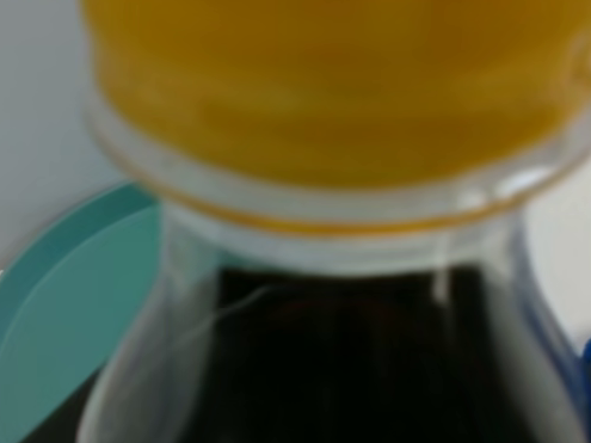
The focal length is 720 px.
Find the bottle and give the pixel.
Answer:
(352, 344)

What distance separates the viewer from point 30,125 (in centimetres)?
31.5

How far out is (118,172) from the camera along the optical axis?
1.152ft

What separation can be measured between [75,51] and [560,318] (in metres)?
0.230

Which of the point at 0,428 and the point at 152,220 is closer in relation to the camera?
the point at 0,428

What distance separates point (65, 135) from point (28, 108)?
0.072 ft

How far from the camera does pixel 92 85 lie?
0.329 metres

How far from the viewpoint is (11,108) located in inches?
12.03

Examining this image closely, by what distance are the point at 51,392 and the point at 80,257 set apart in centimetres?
7.0

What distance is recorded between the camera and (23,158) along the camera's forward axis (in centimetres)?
32.0

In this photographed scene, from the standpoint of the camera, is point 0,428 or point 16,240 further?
point 16,240

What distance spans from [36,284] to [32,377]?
0.156 ft

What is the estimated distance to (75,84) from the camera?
318 mm

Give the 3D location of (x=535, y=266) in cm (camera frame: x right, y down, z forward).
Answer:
(10.5, 2.0, 31.7)

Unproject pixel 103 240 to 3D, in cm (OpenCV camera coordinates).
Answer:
(-8.3, 0.8, 31.4)

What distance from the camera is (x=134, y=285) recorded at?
295 mm

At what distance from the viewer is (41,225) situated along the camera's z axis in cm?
33.9
